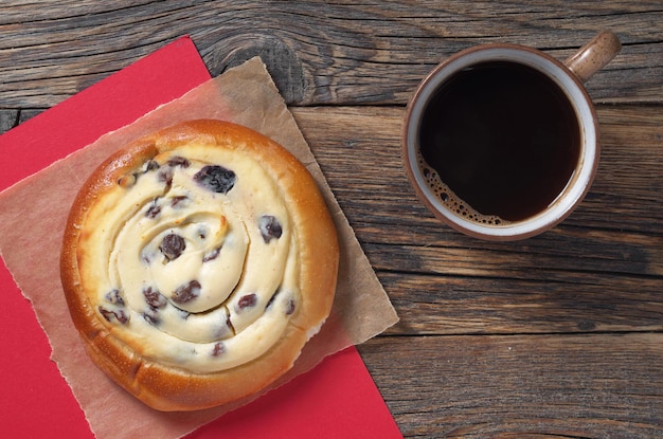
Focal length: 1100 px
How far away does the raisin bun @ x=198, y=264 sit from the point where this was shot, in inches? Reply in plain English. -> From the lens, the raisin bun @ x=198, y=264 is about 18.0 inches away.
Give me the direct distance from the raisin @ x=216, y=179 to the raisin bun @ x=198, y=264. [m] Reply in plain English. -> Measured point to point, the raisin @ x=216, y=179 and the raisin bun @ x=198, y=264 are 0.037 meters apart.
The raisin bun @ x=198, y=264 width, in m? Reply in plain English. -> Width-wise, the raisin bun @ x=198, y=264 comes in at 0.123 meters.
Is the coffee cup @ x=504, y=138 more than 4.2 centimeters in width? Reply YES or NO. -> YES
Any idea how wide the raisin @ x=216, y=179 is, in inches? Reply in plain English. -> The span of the raisin @ x=216, y=179 from edge to edge is 0.4 inches.
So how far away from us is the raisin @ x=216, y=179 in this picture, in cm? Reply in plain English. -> From the viewpoint of this photo, the raisin @ x=216, y=179 is 46.3 centimeters away.
